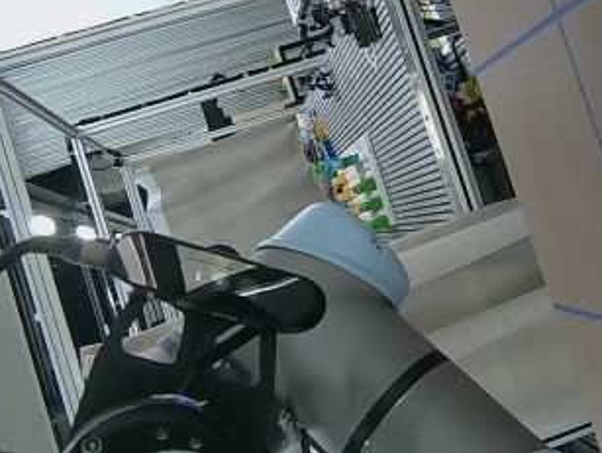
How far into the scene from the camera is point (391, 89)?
2.39 metres

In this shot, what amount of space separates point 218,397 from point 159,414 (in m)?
0.03

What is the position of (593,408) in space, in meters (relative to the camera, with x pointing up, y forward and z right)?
(-0.291, 1.451, 0.467)

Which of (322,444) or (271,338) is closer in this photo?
(271,338)

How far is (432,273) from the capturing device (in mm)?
2032

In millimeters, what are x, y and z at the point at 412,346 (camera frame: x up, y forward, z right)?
(-63, 483, 59)

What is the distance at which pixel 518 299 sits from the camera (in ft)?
6.72

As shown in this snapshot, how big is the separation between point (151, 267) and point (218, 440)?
0.237 feet

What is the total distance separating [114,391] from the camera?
37.6cm

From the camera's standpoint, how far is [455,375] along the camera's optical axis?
1.591 feet

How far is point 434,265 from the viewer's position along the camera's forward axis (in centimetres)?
202.8

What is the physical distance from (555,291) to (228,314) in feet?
3.79

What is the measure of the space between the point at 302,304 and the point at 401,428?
119mm

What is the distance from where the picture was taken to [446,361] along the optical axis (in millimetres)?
491

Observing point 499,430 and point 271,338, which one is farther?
point 499,430

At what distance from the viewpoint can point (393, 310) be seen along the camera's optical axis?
0.51 metres

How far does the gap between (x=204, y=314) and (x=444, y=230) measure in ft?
5.66

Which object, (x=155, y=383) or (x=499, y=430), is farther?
(x=499, y=430)

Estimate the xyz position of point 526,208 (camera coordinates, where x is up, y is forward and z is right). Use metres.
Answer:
(0.028, 1.444, 0.364)

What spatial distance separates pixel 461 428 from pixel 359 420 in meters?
0.05

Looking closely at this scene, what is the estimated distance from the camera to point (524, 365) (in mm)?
2052
